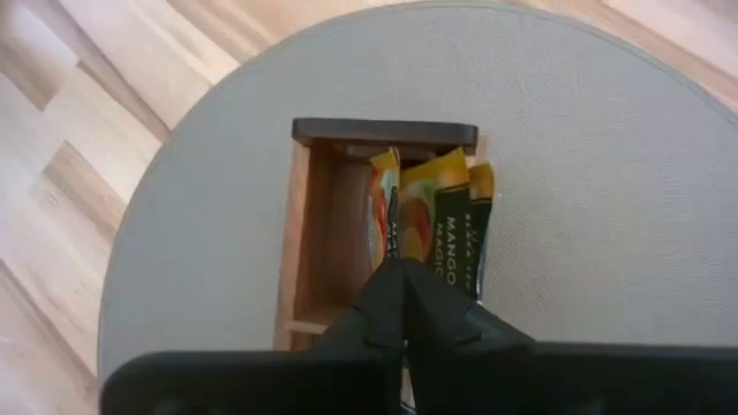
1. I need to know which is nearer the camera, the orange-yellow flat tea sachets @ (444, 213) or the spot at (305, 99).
the orange-yellow flat tea sachets @ (444, 213)
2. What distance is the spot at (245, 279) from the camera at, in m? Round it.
0.21m
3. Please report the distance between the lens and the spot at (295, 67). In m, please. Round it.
0.21m
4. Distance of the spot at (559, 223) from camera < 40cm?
yep
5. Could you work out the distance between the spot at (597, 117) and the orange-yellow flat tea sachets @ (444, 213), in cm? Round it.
11cm
